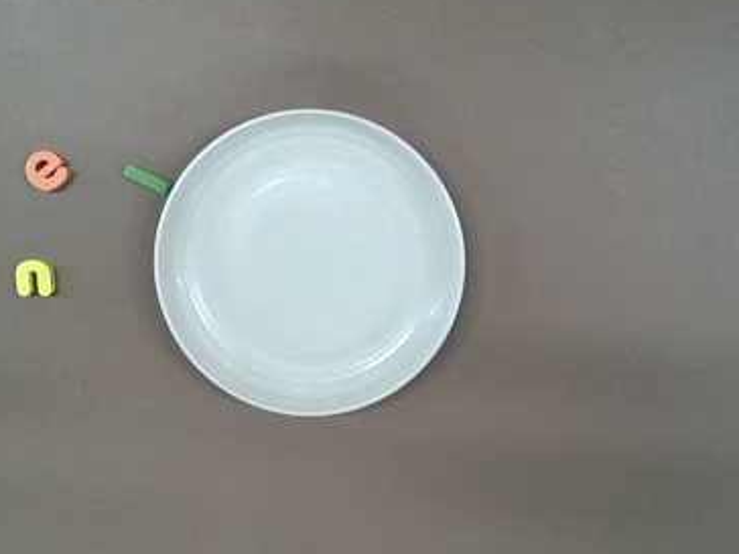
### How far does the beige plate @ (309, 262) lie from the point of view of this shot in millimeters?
521

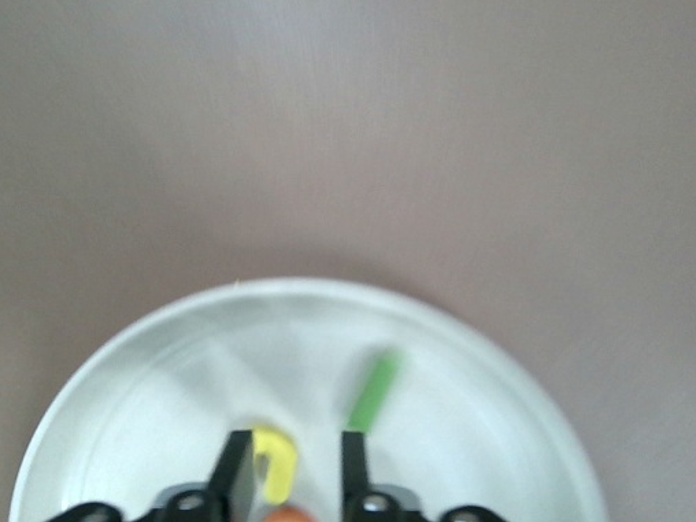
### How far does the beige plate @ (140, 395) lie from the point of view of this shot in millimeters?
183

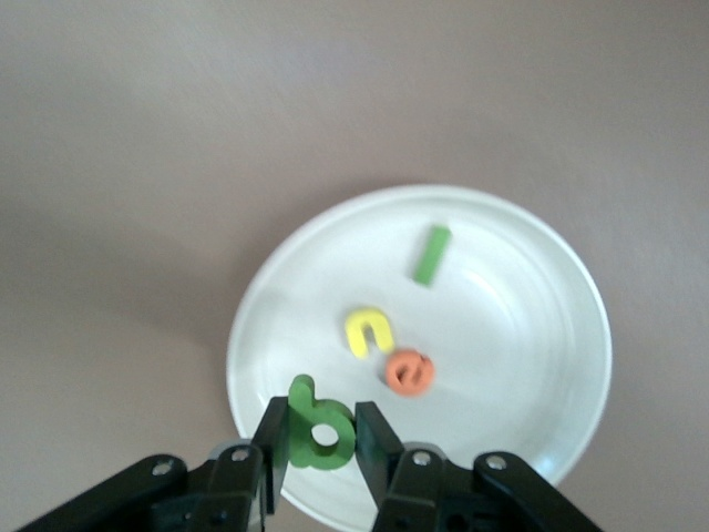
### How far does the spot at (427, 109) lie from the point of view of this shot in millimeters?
217

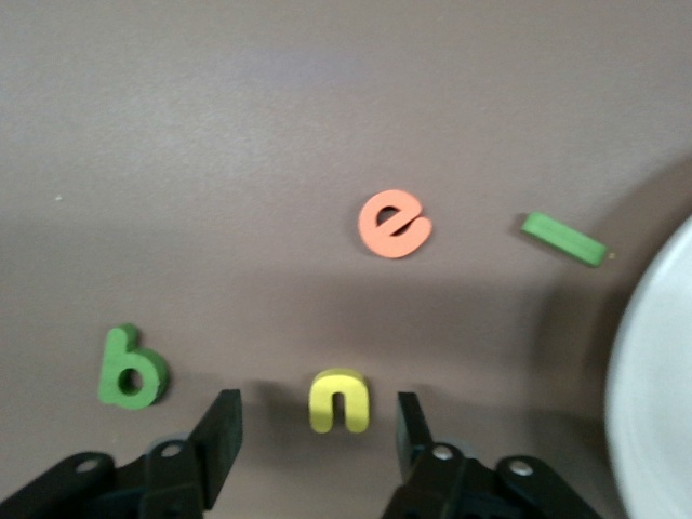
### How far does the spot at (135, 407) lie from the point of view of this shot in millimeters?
167

